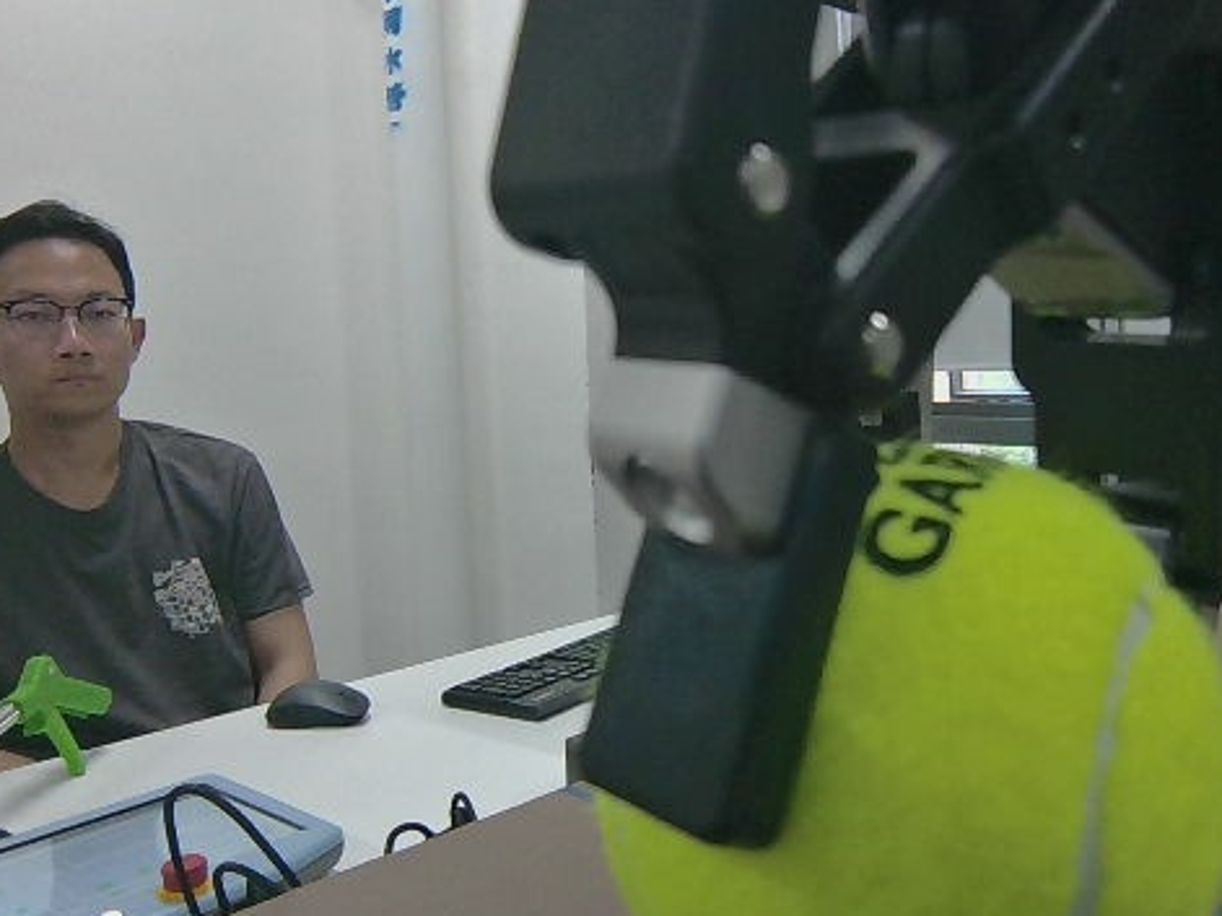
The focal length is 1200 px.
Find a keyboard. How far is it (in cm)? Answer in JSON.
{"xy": [533, 688], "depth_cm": 130.7}
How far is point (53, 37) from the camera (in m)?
2.228
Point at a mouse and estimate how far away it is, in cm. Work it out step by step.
Position in the image: (320, 701)
Endpoints: (271, 704), (369, 704)
Size in pixels = 369 − 271 = 98 px
True size ≈ 10.0 cm
Distance = focal length × true size / size in pixels = 1200 × 10.0 / 98 = 122.4 cm
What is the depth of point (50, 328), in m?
1.355
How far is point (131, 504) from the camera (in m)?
1.487
